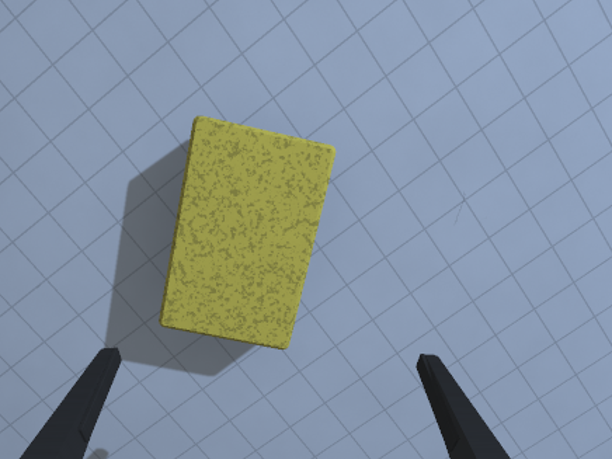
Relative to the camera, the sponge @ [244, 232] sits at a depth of 179 mm.
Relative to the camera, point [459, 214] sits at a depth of 230 mm.
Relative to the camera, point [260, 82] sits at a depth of 205 mm.
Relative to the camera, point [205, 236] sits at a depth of 176 mm.
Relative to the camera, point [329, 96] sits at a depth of 212 mm.
